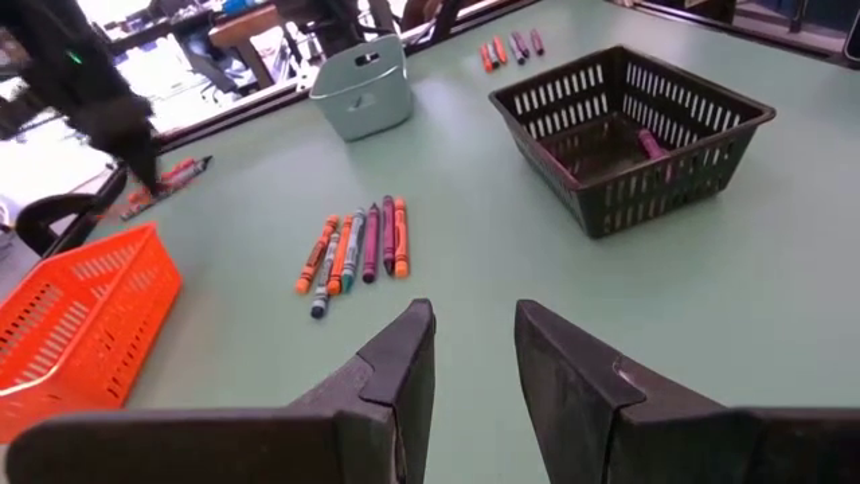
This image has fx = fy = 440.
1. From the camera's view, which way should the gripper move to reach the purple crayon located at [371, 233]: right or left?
Left
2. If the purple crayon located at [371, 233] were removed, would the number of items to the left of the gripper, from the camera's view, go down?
Yes
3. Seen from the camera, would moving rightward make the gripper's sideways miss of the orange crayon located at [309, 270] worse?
Yes
